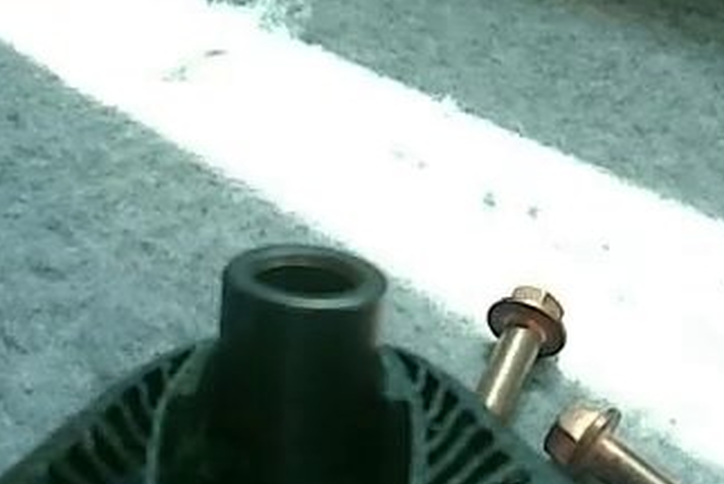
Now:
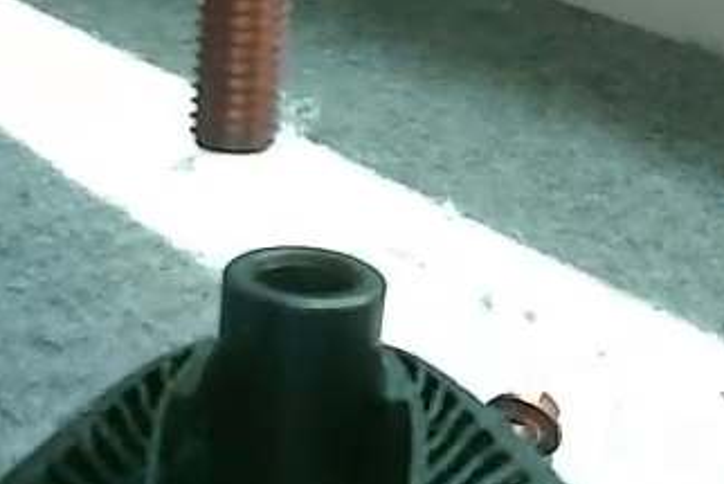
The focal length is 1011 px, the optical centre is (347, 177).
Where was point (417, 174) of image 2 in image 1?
[414, 70]
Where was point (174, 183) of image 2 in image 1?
[168, 94]
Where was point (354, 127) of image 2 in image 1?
[349, 24]
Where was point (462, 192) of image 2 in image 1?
[461, 86]
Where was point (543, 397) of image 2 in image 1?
[546, 298]
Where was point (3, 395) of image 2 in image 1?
[7, 323]
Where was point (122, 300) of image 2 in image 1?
[119, 221]
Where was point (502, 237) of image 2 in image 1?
[503, 131]
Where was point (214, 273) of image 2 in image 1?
[211, 187]
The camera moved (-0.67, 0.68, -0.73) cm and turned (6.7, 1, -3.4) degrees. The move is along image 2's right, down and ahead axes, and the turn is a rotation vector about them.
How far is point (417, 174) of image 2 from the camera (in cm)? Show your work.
In image 1: (414, 70)
Lens distortion: small
With the camera's turn undone = (414, 70) rotated by (-6.7, -1, 3.4) degrees = (399, 192)
Parallax in x = 399 - 417 = -18 px
Pixels from centre = 399 - 347 = 52 px
Depth = (focal length * move right - pixels from centre * move ahead) / parallax = (1011 * (-0.67) - 52 * (-0.73)) / (-18) = (-677.37 - (-37.96)) / (-18) = -639.41 / (-18) = 35.5 cm
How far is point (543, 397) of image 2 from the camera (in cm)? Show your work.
In image 1: (546, 298)
Lens distortion: small
With the camera's turn undone = (546, 298) rotated by (-6.7, -1, 3.4) degrees = (521, 431)
Parallax in y = 431 - 397 = 34 px
Pixels from centre = 431 - 177 = 254 px
Depth = (focal length * move down - pixels from centre * move ahead) / parallax = (1011 * 0.68 - 254 * (-0.73)) / 34 = (687.48 - (-185.42)) / 34 = 872.9 / 34 = 25.7 cm
